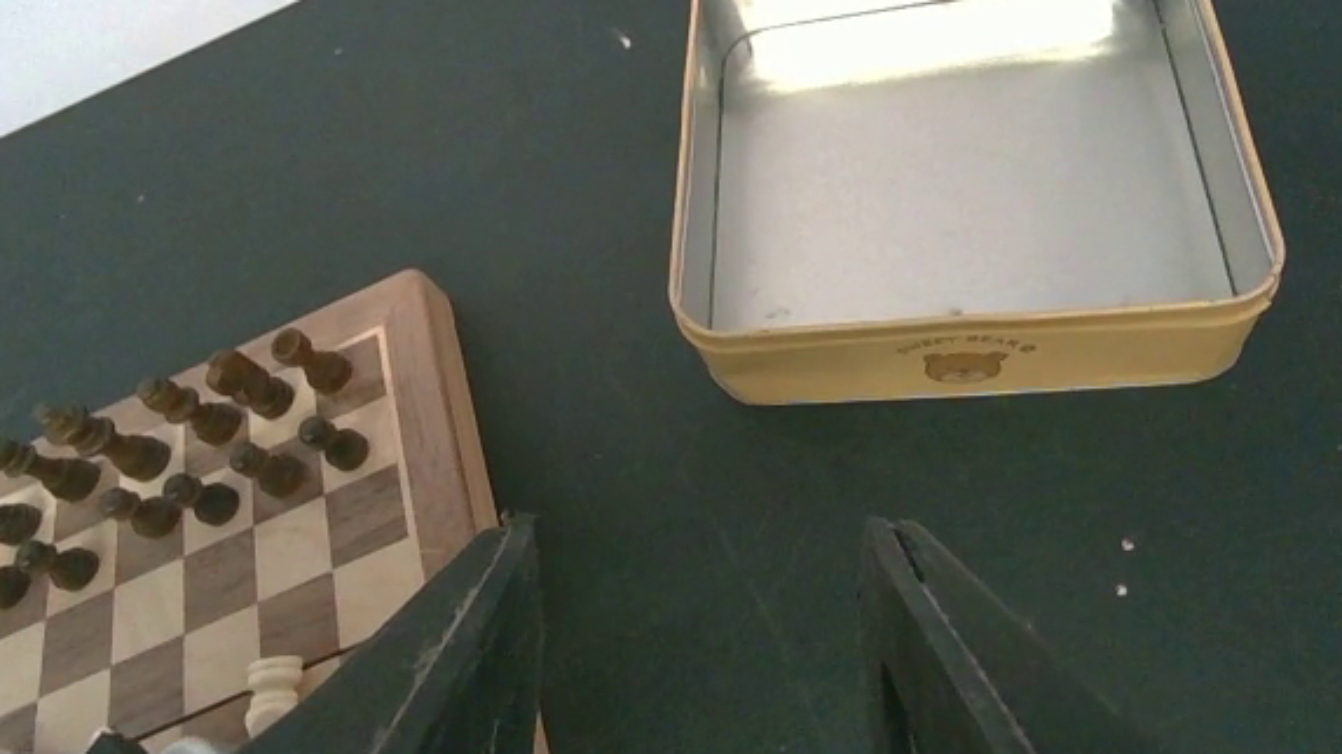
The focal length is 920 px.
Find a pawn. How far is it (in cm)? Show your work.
Pixel: (216, 502)
Endpoints: (166, 488), (234, 511)
Apparent span = sqrt((234 - 166)^2 + (511 - 488)^2) = 72 px
Real span ≈ 2.7 cm
Distance from the camera = focal length * real span / apparent span = 920 * 2.7 / 72 = 34.5 cm
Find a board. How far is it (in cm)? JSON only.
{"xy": [144, 654], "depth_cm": 32.8}
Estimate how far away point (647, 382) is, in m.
0.353
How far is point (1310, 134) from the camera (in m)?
0.332
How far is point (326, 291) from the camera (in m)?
0.424
